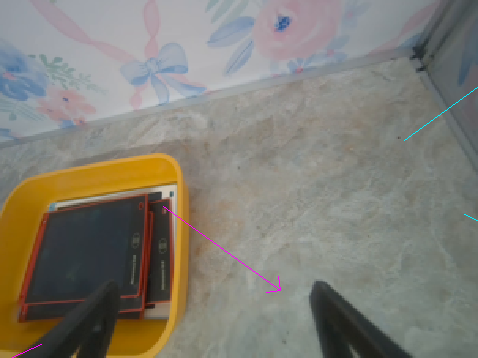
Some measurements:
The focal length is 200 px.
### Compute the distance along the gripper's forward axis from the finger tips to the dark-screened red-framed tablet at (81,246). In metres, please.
0.194 metres

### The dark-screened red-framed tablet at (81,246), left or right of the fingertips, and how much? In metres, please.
0.232 metres to the left

